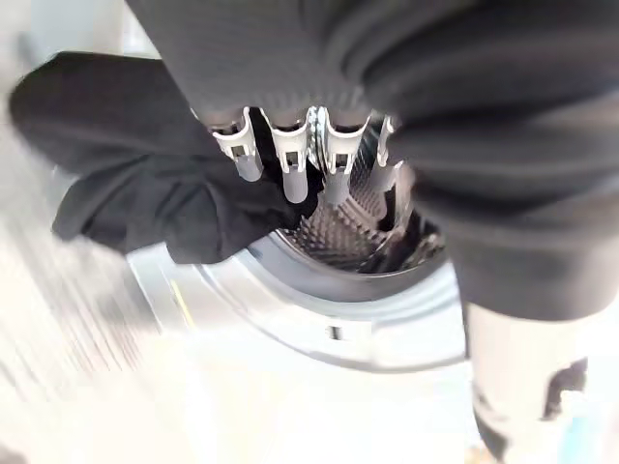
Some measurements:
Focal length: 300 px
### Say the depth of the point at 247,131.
14.8 cm.

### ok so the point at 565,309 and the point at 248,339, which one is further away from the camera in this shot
The point at 248,339.

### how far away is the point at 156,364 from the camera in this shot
57.1 cm.

